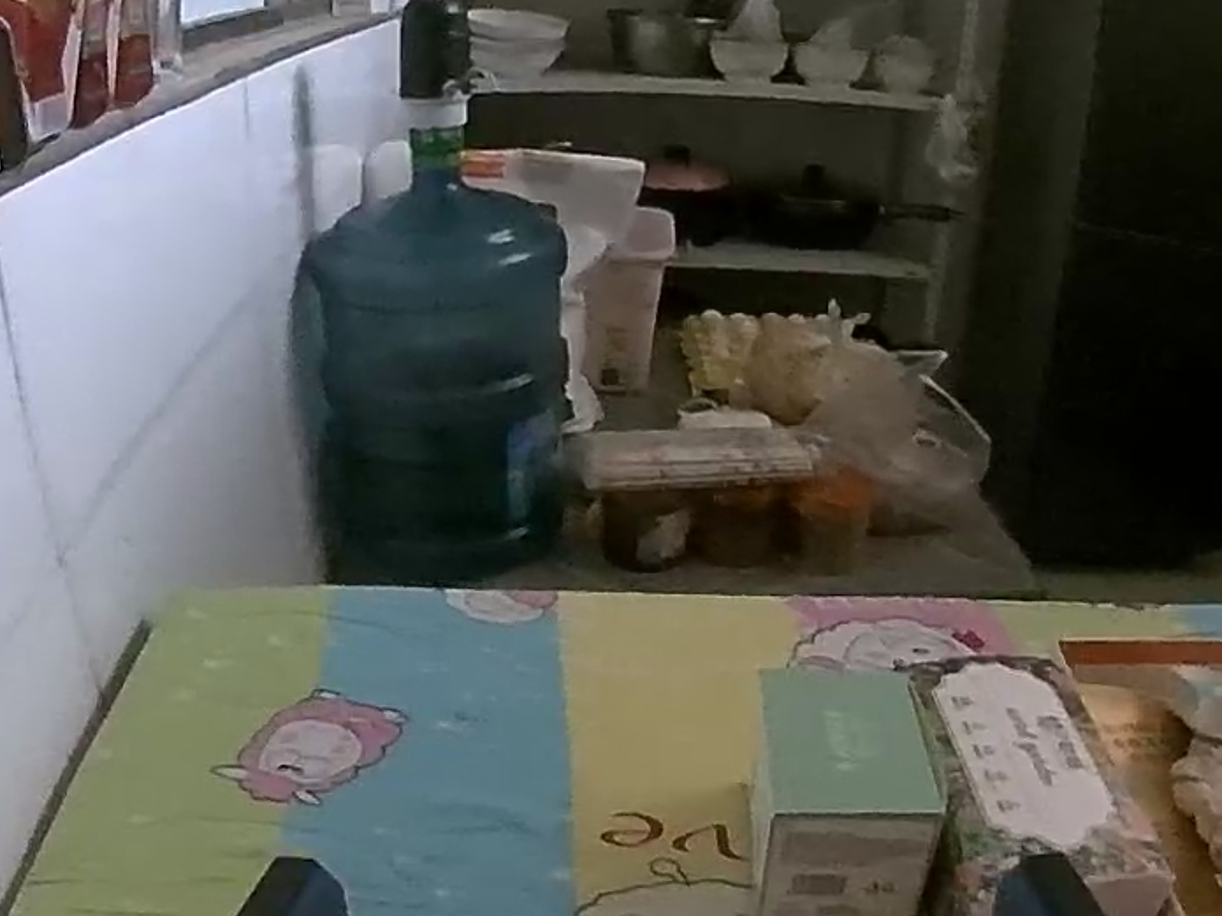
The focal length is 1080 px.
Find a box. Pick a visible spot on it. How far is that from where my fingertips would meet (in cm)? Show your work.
Where the fingertips would meet: at (674, 867), depth ≈ 13.1 cm
Box: at (846, 788), depth ≈ 39.1 cm
Forward = object depth - fingertip depth = 39.1 - 13.1 = 26.0 cm
Right of the fingertips ≈ 6.3 cm
Down from the fingertips ≈ 4.0 cm
Distance = sqrt(forward^2 + right^2 + down^2) = sqrt(26.0^2 + 6.3^2 + 4.0^2) = 27.0 cm
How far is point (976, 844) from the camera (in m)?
0.384
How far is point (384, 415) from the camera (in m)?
1.061
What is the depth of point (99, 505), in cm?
53.9
